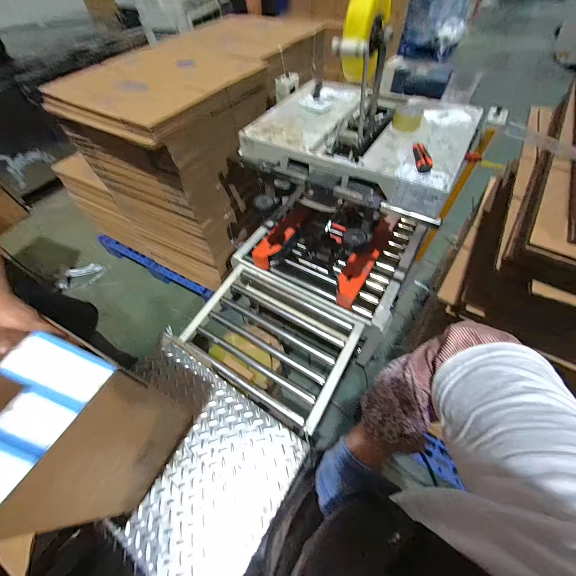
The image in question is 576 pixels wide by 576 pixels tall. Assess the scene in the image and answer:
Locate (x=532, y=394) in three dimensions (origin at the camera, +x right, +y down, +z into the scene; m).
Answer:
(0.192, 0.084, 0.202)

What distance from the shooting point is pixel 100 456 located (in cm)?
51.1

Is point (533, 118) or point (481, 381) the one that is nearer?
point (481, 381)

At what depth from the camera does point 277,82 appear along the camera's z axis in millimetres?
1042

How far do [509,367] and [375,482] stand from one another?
0.682ft

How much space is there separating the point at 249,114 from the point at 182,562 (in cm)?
145.8

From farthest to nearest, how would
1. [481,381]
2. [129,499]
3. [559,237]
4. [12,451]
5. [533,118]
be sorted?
1. [129,499]
2. [533,118]
3. [12,451]
4. [559,237]
5. [481,381]

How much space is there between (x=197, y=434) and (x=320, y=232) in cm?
94.9

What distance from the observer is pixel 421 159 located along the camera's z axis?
0.732 meters

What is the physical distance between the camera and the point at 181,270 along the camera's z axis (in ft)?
5.319

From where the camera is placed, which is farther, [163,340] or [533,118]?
[163,340]

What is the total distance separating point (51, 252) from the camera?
1.886 m

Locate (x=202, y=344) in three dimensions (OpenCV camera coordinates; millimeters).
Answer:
(-374, 247, 1119)

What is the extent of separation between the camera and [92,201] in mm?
1571

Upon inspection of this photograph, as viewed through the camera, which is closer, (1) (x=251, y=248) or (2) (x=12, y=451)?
(2) (x=12, y=451)

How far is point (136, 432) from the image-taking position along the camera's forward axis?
57.3 cm

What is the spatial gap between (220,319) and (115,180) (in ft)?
2.626

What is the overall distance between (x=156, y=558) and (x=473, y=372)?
2.899ft

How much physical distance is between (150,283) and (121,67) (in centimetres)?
116.5

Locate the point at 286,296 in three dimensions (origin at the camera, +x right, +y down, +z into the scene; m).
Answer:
(-0.007, 0.036, 1.109)

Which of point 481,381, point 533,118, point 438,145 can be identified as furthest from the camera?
point 438,145

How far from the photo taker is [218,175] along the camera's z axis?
1.064 metres

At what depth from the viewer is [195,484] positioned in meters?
0.733
